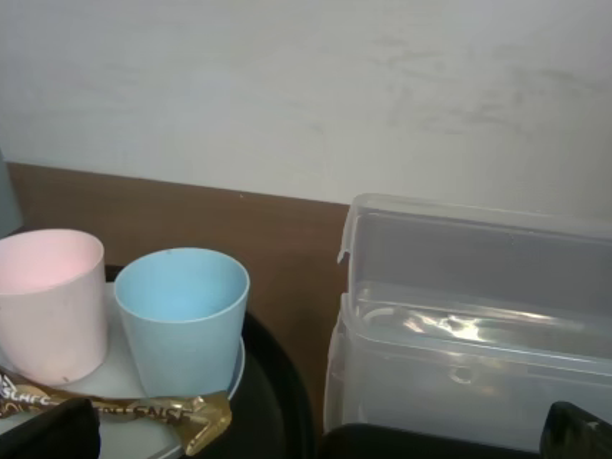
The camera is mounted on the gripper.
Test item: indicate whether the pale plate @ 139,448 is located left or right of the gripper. left
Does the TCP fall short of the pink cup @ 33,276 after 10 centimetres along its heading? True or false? true
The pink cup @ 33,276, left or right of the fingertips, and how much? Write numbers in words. nineteen centimetres left
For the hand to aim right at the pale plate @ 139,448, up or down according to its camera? down
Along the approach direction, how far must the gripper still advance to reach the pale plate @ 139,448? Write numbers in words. thirteen centimetres
